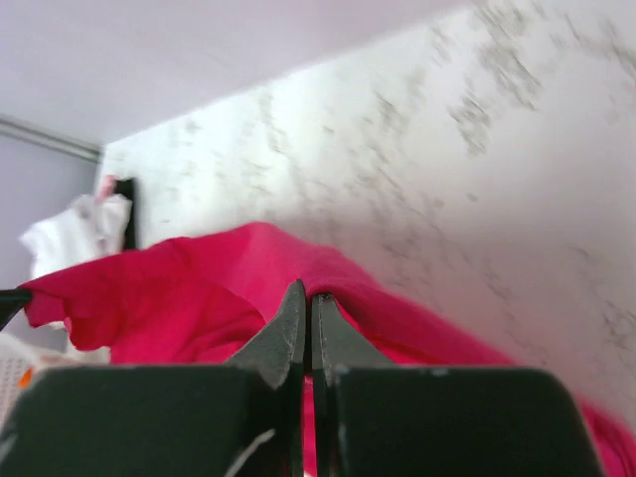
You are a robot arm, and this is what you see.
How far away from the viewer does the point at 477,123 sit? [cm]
30.4
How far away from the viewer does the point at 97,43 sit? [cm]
43.9
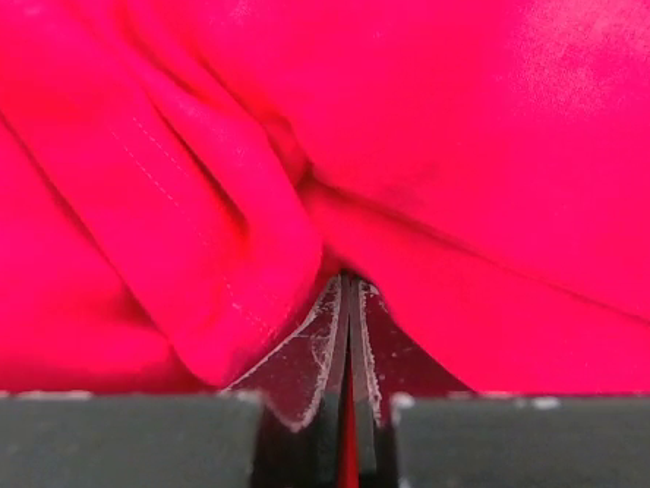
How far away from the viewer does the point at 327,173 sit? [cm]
13.3
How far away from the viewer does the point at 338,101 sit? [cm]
12.8
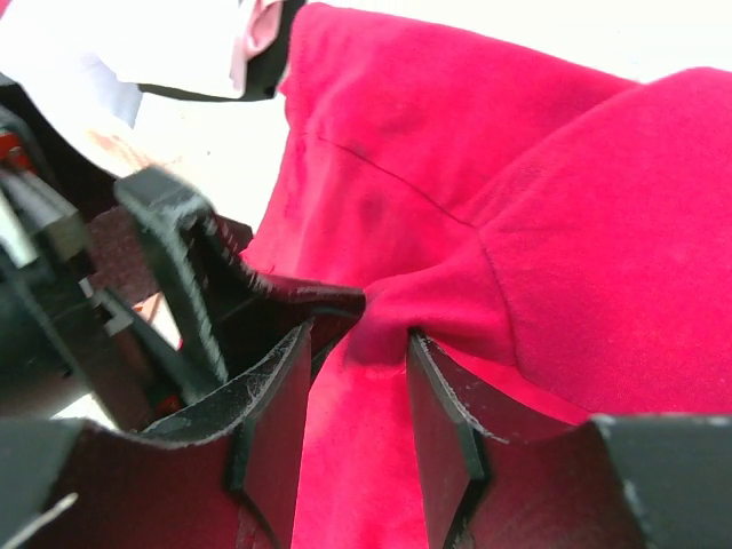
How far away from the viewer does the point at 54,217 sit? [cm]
9.2
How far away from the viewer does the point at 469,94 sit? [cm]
18.6
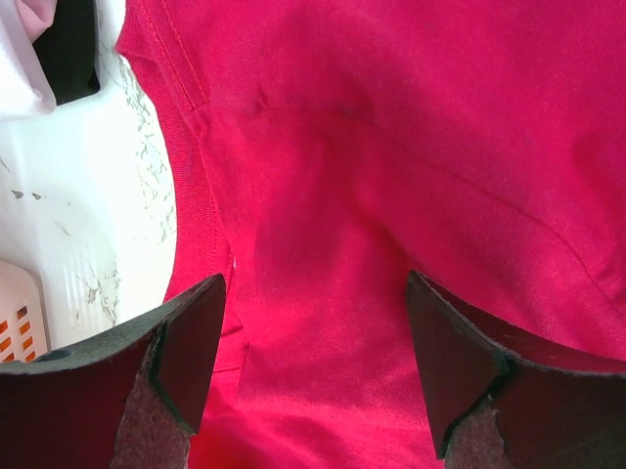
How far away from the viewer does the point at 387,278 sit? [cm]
14.9
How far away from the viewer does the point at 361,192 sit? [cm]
14.2
